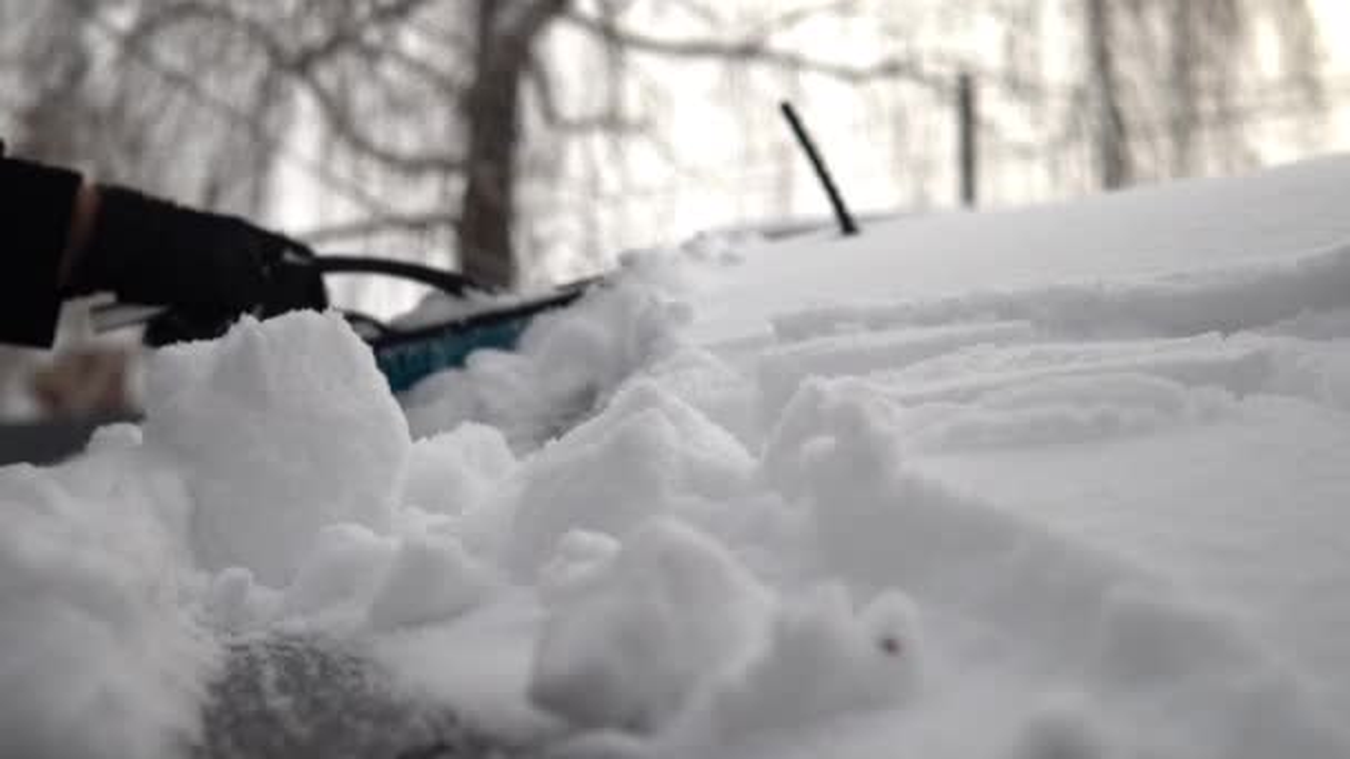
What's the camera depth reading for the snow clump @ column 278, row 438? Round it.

~82 cm.

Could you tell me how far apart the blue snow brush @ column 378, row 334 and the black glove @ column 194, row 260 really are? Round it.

~15 cm.

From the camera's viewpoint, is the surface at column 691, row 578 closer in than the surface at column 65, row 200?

Yes.

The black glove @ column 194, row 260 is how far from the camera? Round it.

~109 cm.

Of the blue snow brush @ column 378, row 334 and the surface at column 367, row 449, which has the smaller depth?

The surface at column 367, row 449.

